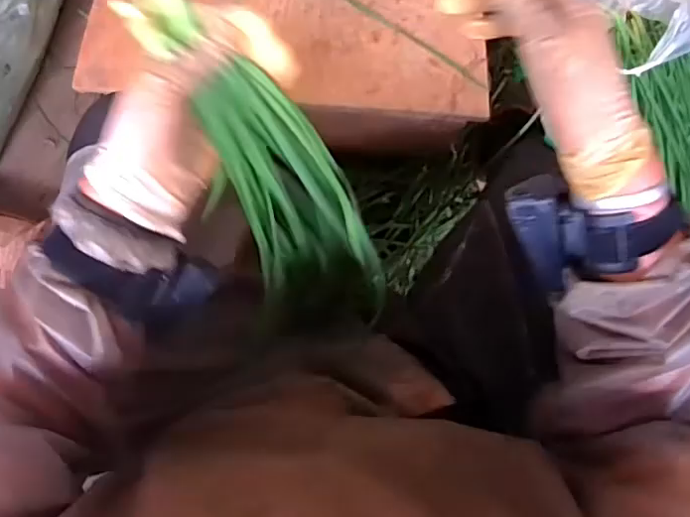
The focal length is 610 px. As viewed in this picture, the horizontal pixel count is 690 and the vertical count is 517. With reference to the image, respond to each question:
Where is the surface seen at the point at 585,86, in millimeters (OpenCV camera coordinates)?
(127, -83, 292)

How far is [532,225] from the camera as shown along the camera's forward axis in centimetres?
35.8

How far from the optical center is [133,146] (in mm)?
319

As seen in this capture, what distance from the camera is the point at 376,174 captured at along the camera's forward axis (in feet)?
2.966

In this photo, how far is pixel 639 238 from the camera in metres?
0.319

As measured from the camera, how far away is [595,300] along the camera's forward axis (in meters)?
0.325

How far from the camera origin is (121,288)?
0.344m

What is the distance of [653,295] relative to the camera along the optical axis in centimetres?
30.9

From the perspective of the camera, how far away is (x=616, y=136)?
29.7cm

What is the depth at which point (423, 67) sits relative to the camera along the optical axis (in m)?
0.718
